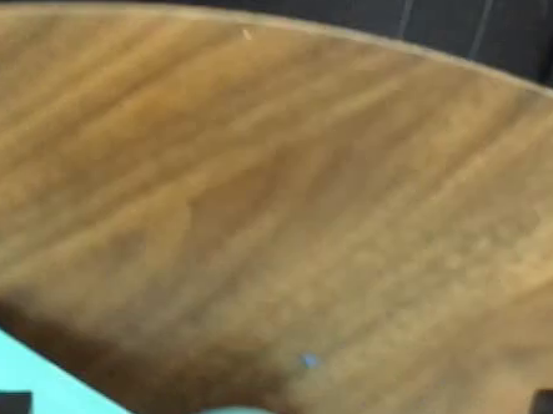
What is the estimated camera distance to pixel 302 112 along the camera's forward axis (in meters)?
0.260

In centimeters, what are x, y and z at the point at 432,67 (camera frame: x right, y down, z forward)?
(4.0, -3.7, 26.3)

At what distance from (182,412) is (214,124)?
0.289 feet

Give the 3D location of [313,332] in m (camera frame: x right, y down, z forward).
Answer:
(0.011, 0.038, 0.276)

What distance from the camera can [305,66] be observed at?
0.842 feet

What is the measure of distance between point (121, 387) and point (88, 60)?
0.317 ft

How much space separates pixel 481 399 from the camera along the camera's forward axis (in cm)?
29.1

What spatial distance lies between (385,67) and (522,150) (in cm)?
4.6

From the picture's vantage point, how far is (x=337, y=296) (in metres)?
0.275

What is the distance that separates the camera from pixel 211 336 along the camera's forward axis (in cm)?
27.1

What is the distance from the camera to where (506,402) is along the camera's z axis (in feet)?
0.962

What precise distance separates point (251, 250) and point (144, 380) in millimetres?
51

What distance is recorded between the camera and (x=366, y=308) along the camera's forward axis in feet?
0.910

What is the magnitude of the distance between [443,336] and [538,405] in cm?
11.8

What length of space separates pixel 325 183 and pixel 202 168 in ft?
0.114

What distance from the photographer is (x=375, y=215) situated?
0.271 m

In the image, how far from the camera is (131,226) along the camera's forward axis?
0.847 feet

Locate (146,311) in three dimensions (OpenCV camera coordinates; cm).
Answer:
(-3.8, 3.0, 26.5)
